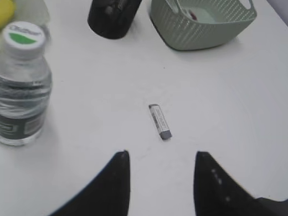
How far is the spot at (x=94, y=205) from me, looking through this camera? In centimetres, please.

The depth is 7.8 centimetres.

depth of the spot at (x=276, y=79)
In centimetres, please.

Approximately 62.1 centimetres.

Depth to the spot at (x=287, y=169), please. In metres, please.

Estimated at 0.488 metres.

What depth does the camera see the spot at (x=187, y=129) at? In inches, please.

17.8 inches from the camera.

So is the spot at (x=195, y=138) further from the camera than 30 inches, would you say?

No.

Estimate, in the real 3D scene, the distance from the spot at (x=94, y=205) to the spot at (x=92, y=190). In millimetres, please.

About 9 millimetres.

